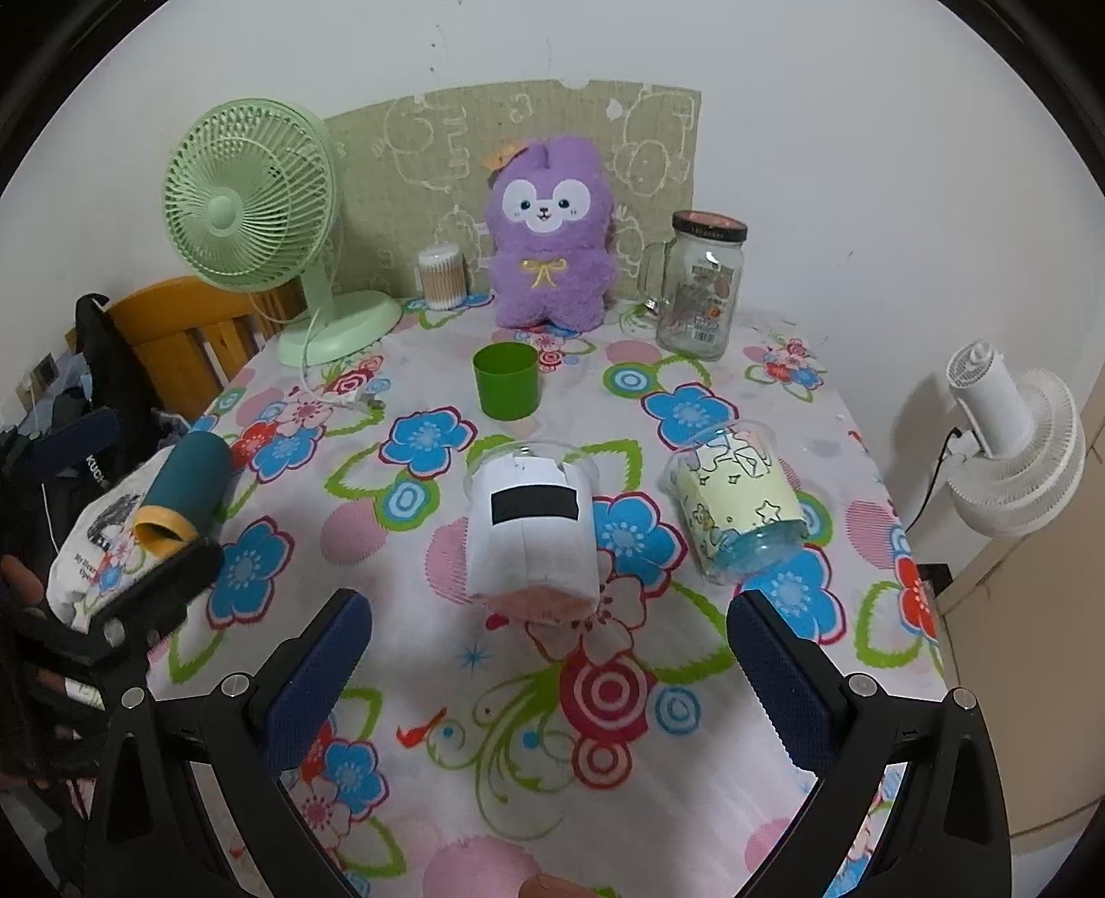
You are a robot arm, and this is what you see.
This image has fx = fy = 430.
1. If your gaze crosses the photo side to side and lands on the green cup later than the green fan, which edge is it heading toward, left or right?
right
2. Sliding the green cup toward the green fan? Push it right or left, as the camera sees it?
left
3. Reading the photo row by row from the bottom, which of the green fan or the green cup would you reach first?
the green cup
4. After mirroring the image left-to-right, which would appear higher, the green fan or the green cup?
the green fan
